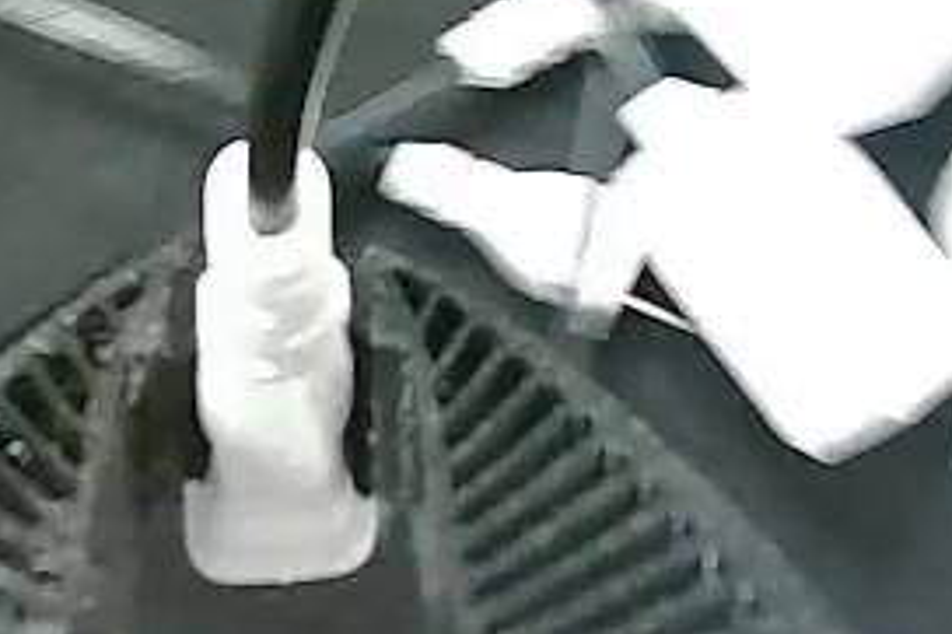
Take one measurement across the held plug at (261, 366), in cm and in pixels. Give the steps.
Physical size ≈ 1.2 cm
Edge pixels: (194, 366), (351, 366)
Size in the image = 351 - 194 = 157 px
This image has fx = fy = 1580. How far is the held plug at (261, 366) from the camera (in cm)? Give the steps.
Distance from the camera = focal length * physical size / size in the image = 1580 * 1.2 / 157 = 12.1 cm
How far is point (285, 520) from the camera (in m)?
0.131
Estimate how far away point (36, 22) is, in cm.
27.8
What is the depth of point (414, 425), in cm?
11.6
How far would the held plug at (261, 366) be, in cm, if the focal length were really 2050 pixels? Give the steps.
Distance from the camera = focal length * physical size / size in the image = 2050 * 1.2 / 157 = 15.7 cm
